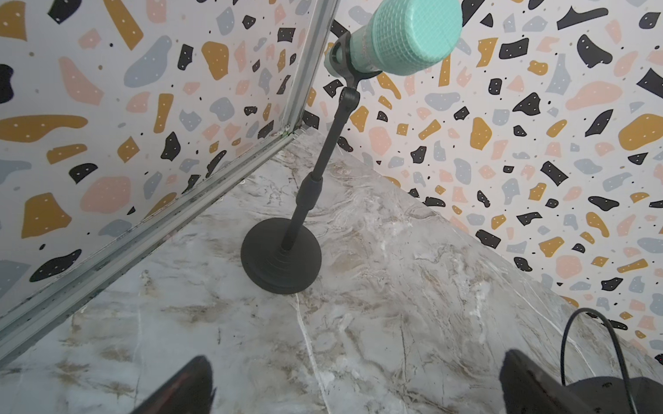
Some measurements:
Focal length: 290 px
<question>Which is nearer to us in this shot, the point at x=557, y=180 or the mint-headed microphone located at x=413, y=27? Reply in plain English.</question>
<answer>Of the point at x=557, y=180 and the mint-headed microphone located at x=413, y=27, nearest the camera position is the mint-headed microphone located at x=413, y=27.</answer>
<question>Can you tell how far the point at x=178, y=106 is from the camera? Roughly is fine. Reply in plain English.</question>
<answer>The depth of the point at x=178, y=106 is 39cm.</answer>
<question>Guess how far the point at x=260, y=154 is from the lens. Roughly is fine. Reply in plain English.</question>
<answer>Looking through the camera, the point at x=260, y=154 is about 58cm away.</answer>
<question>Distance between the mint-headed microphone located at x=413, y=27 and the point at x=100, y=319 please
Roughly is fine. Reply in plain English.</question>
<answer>Straight-line distance, the mint-headed microphone located at x=413, y=27 to the point at x=100, y=319: 38cm.</answer>
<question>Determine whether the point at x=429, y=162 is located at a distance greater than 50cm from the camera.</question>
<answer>Yes</answer>
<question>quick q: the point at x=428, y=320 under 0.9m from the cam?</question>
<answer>Yes</answer>
